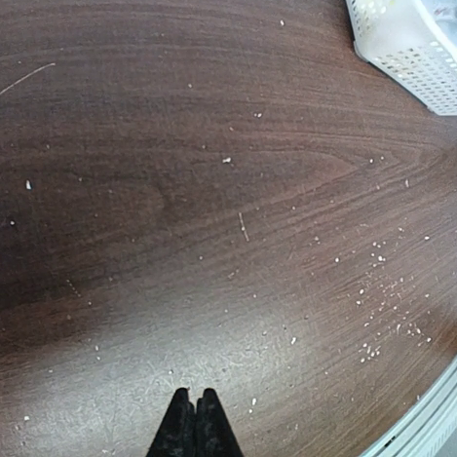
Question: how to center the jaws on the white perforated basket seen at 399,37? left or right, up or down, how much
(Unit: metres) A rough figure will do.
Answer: right 0.19, up 0.16

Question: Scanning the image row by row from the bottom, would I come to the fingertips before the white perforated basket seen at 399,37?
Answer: yes

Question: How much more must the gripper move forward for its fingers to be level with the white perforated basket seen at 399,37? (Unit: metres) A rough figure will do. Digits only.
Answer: 0.22

